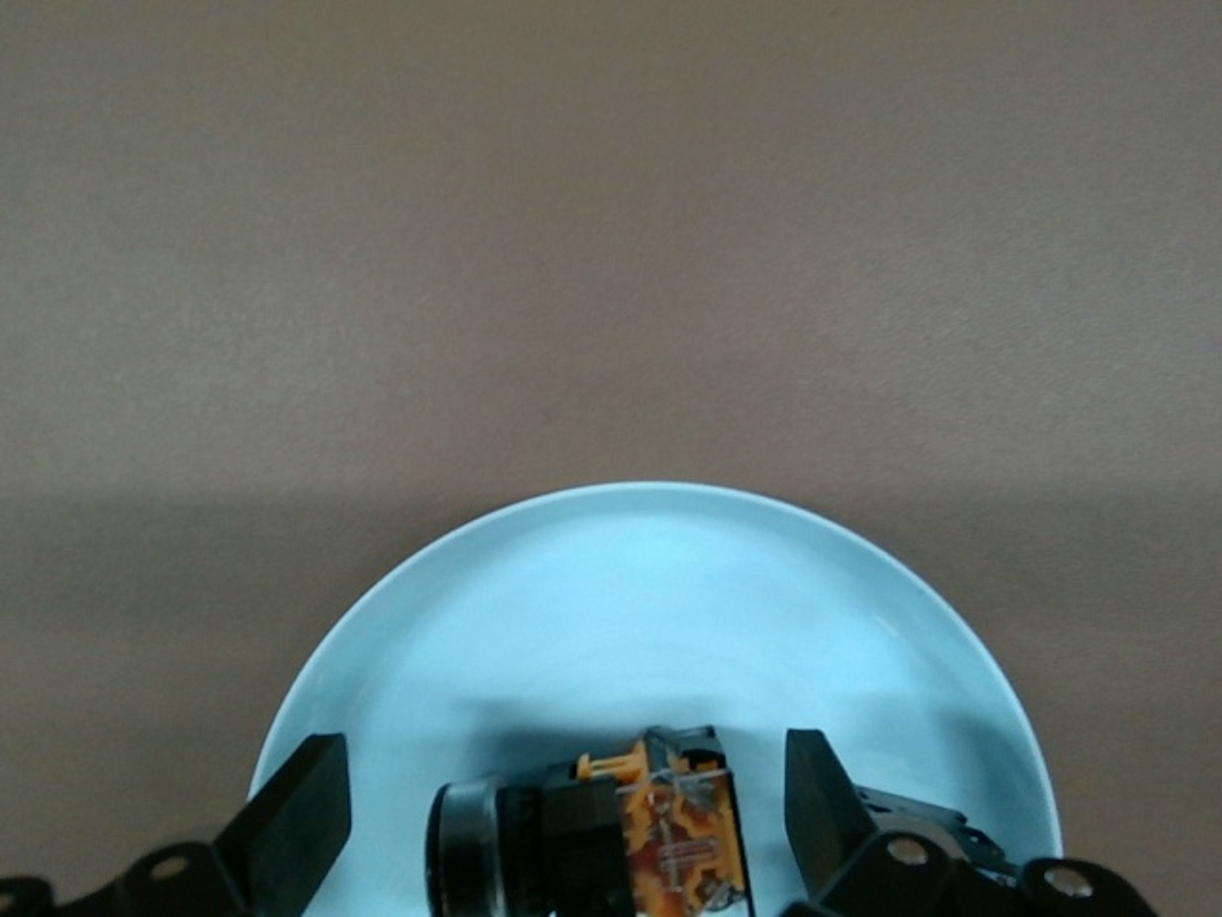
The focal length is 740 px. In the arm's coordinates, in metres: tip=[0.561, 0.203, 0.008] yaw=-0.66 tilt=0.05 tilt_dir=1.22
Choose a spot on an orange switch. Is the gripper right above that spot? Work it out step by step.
Orange switch: at (650, 843)
Where the gripper would land: (570, 746)
Error right in the image ~ 0.017 m
Error up in the image ~ -0.012 m
Image right, in the arm's axes = (cos(yaw), sin(yaw)) = (cos(-0.66), sin(-0.66)) = (0.790, -0.613)
Image up, in the arm's axes = (-sin(yaw), cos(yaw)) = (0.613, 0.790)
Move = error right * image right + error up * image up = 0.017 * (0.790, -0.613) + (-0.012) * (0.613, 0.790) = (0.006, -0.020) m
New position = tip + move = (0.561, 0.203) + (0.006, -0.020) = (0.567, 0.183) m
Distance to move = sqrt(0.006**2 + (-0.020)**2) = 0.021 m
Lined up (within 0.02 m)? 0.021 >= 0.02, so no
